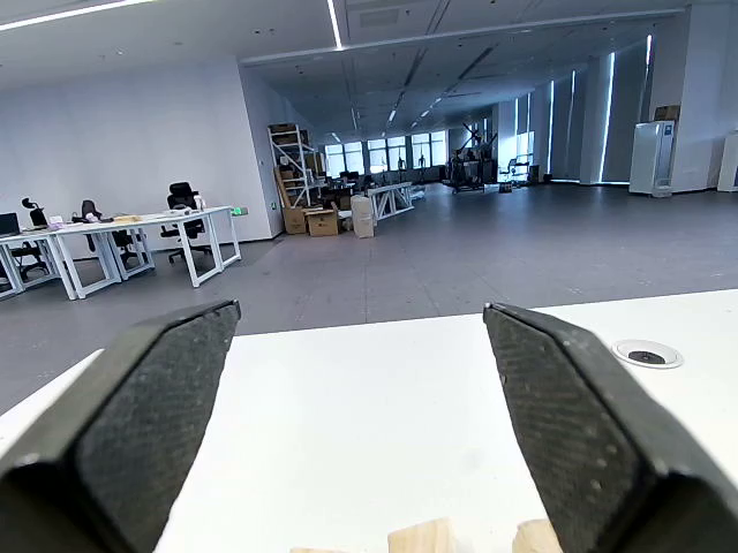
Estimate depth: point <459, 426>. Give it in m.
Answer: Estimated at 0.297 m.
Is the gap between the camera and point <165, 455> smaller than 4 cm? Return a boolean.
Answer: false
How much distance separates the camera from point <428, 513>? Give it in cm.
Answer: About 22.4 cm from the camera.
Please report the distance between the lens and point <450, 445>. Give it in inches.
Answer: That's 10.9 in.
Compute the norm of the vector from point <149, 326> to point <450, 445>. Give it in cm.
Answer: Best guess: 26.1 cm.
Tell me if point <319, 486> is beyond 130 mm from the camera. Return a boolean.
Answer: true
